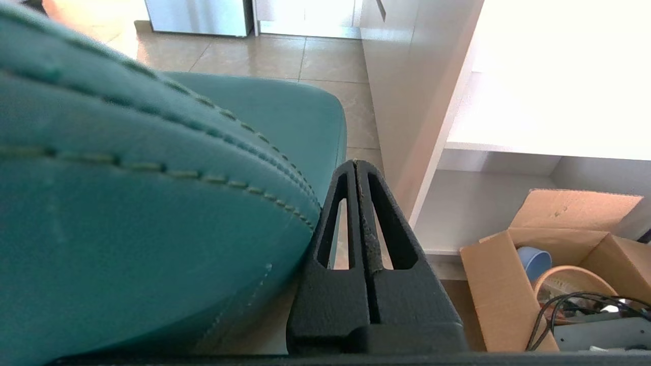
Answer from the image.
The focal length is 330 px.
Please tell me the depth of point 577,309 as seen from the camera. Roughly 73.2 cm
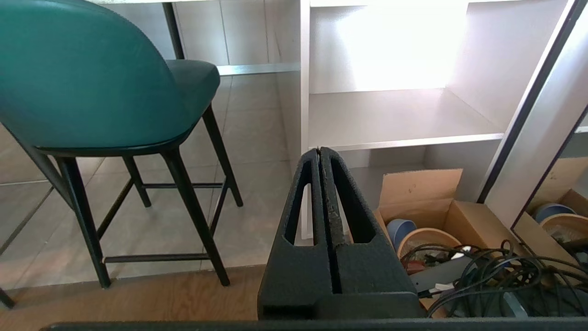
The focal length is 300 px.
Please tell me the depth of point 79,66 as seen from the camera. Roughly 50.3 cm
